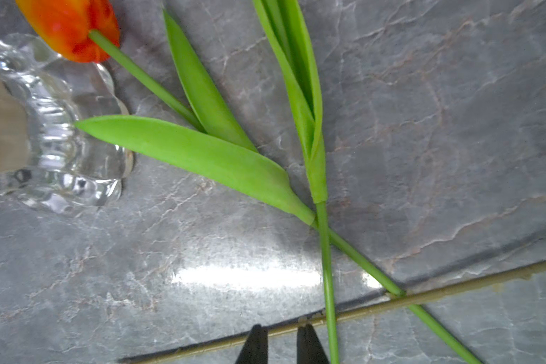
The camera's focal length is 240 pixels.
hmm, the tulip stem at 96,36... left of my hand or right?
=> left
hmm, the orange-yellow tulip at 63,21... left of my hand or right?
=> left
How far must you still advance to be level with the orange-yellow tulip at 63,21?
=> 0.055 metres along the approach axis.
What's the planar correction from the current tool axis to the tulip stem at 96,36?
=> You'd move 0.081 metres left and 0.103 metres up.
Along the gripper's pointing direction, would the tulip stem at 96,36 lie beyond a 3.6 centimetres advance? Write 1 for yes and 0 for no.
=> 1
